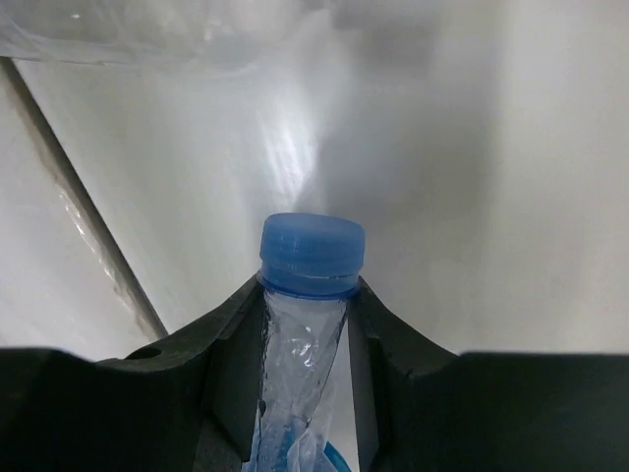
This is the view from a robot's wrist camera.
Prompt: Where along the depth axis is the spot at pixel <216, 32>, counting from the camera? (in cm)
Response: Close to 12.6 cm.

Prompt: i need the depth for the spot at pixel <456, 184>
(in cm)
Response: 13.8 cm, roughly.

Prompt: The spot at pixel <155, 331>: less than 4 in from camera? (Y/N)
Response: N

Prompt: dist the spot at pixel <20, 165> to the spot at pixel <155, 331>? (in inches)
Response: About 4.3 in, straight-line.

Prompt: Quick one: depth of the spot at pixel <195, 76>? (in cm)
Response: Somewhere near 13.5 cm.

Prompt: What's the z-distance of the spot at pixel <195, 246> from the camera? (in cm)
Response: The spot at pixel <195, 246> sits about 18.1 cm away.

